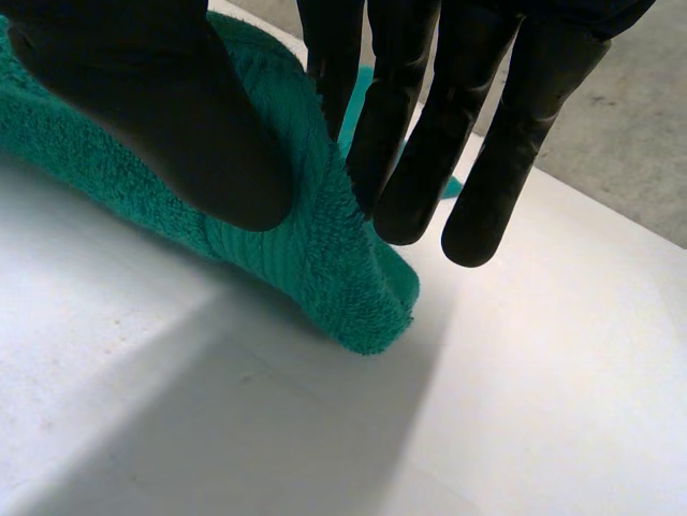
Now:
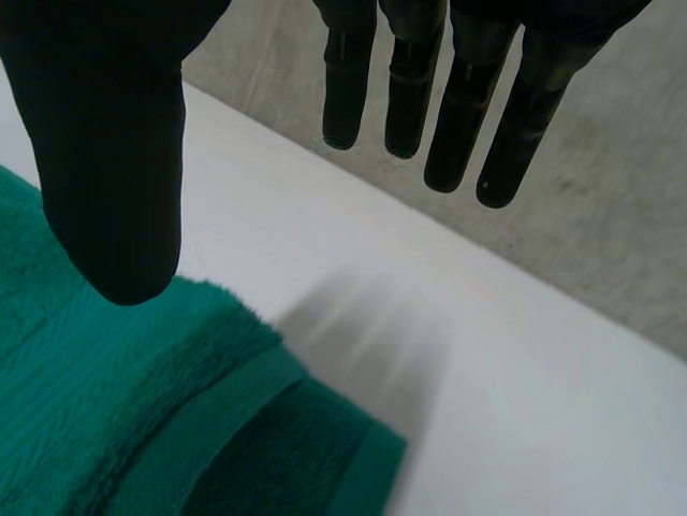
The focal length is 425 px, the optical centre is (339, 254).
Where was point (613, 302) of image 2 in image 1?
[630, 202]
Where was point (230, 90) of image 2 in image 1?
[292, 17]
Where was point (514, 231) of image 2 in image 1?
[548, 142]
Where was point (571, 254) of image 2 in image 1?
[596, 160]
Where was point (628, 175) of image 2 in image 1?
[652, 88]
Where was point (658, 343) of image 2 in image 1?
[665, 236]
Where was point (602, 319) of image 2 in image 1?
[619, 216]
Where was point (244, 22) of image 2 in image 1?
out of view
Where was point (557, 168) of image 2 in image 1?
[590, 83]
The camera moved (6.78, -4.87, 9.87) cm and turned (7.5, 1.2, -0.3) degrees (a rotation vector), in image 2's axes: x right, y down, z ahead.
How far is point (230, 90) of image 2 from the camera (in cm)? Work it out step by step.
Same point in image 1: (292, 17)
Lens distortion: small
Corrected for the turn = (292, 17) rotated by (-7.5, -1.2, 0.3) degrees = (287, 85)
Parallax in x = 287 - 230 = 57 px
Pixels from centre = 287 - 339 = -52 px
Depth = (focal length * move right - pixels from centre * move ahead) / parallax = (425 * 6.78 - (-52) * 9.87) / 57 = (2881.5 - (-513.24)) / 57 = 3394.74 / 57 = 59.6 cm
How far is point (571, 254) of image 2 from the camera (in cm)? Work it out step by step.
Same point in image 1: (596, 160)
Lens distortion: small
Corrected for the turn = (596, 160) rotated by (-7.5, -1.2, 0.3) degrees = (579, 219)
Parallax in y = 219 - 254 = -35 px
Pixels from centre = 219 - 254 = -35 px
Depth = (focal length * move down - pixels from centre * move ahead) / parallax = (425 * (-4.87) - (-35) * 9.87) / (-35) = (-2069.75 - (-345.45)) / (-35) = -1724.3 / (-35) = 49.3 cm
